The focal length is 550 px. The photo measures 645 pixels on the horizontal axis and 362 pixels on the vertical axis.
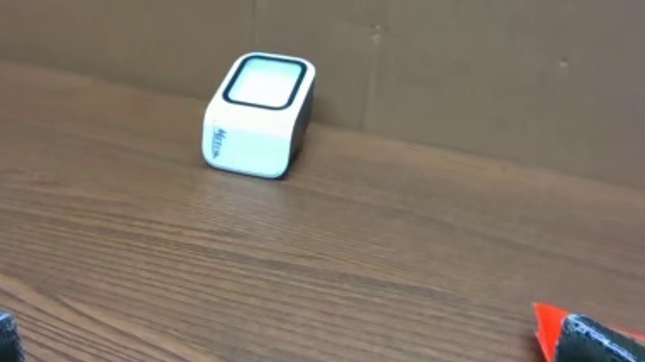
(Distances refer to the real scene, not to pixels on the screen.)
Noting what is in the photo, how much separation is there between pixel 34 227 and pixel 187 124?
0.794 feet

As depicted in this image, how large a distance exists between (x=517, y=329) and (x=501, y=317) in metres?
0.01

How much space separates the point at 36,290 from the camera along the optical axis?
369 mm

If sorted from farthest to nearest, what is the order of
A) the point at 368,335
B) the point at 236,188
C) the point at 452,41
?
the point at 452,41, the point at 236,188, the point at 368,335

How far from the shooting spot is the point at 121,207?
1.541ft

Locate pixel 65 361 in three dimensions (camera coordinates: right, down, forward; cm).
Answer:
(-15.2, 10.6, 32.1)

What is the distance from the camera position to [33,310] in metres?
0.35

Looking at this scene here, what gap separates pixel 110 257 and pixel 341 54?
35.4cm

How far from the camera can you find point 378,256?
443mm

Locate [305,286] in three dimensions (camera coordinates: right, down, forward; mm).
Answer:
(-13, 75, 401)

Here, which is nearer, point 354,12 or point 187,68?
point 354,12

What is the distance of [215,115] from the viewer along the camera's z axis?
0.53 metres

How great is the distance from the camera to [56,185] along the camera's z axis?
1.610 ft

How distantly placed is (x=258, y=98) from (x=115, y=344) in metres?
0.28

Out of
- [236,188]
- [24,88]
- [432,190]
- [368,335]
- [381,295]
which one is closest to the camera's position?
[368,335]

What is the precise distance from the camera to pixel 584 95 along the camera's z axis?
56.8cm

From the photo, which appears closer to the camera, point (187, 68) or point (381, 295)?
point (381, 295)

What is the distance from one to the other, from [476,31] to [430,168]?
150 mm

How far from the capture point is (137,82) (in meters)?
0.75

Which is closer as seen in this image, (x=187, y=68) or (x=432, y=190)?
(x=432, y=190)

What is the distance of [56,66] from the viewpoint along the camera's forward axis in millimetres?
788

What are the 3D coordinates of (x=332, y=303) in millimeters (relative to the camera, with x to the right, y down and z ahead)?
(6, 85, 390)

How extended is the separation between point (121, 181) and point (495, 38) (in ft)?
1.32
